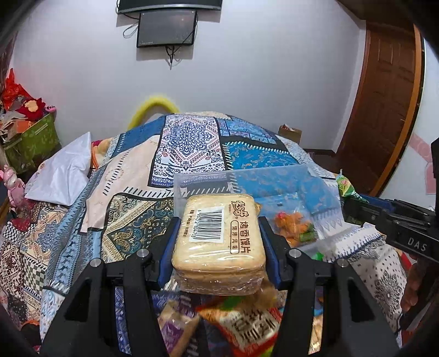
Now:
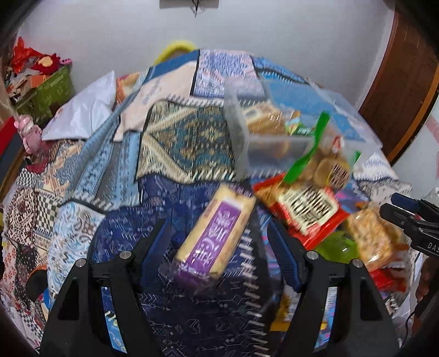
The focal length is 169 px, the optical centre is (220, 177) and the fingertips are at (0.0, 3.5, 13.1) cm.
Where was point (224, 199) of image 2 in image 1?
[168, 319]
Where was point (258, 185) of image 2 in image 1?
[201, 307]
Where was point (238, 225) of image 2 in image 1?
[182, 341]
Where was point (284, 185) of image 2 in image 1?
[224, 310]
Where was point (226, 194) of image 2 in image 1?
[170, 315]
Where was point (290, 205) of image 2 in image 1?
[230, 326]
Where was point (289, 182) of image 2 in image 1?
[229, 307]
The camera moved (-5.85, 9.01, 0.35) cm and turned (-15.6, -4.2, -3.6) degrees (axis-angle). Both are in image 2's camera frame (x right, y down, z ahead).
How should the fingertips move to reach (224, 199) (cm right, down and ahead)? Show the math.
Same point in image 1: (168, 319)
Lens distortion: too large to triangulate
Depth: about 16.8 cm
Right of the camera = (x - centre x) * depth / focal length = (224 - 220) * 16.8 / 169 = 0.4 cm
Down from the camera = (y - centre y) * depth / focal length = (199 - 177) * 16.8 / 169 = 2.2 cm
From the fingertips = (right, down, depth) - fingertips = (0.4, 2.2, 16.8) - (0.0, 3.5, 13.1) = (0.4, -1.3, 3.7) cm
Between the fingers? no
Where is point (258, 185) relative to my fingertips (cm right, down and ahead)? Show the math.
Same point in image 1: (201, 307)
Lens distortion: too large to triangulate
Depth: about 17.8 cm
Right of the camera: about 4.2 cm
Down from the camera: about 0.9 cm
From the fingertips = (right, down, depth) - fingertips = (4.2, 0.9, 17.8) - (0.0, 3.5, 13.1) = (4.2, -2.6, 4.7) cm
Between the fingers? no
